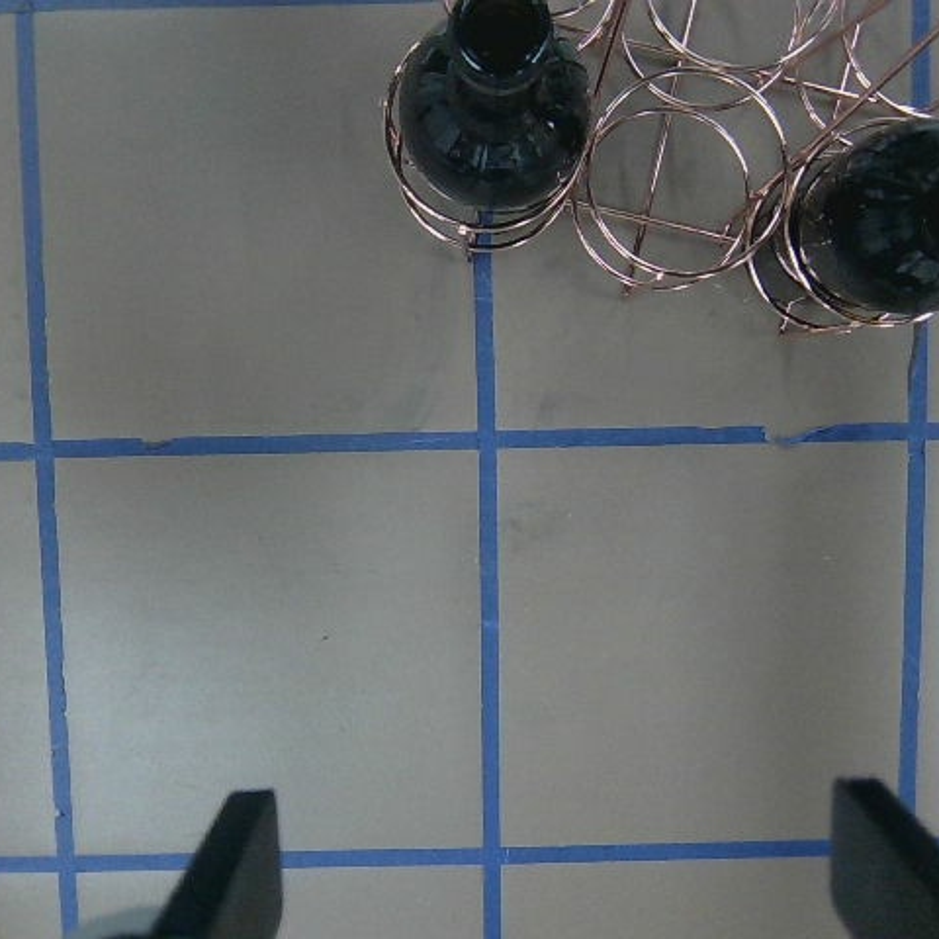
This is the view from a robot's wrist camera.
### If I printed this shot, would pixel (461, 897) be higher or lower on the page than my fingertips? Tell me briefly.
In the shot, pixel (461, 897) appears lower than the fingertips.

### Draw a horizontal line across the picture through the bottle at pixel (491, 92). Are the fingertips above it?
No.

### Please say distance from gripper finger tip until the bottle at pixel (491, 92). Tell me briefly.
About 18.0 cm from the bottle at pixel (491, 92).

